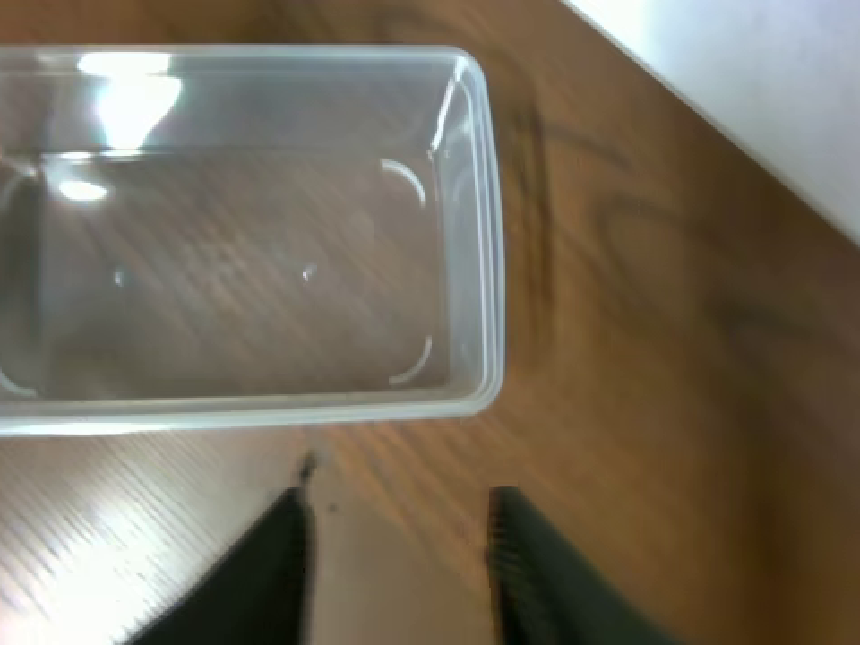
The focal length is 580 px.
Is the separation between the container at (165,235) and the tool tip below 20 cm? Write 1 for yes and 0 for no.
0
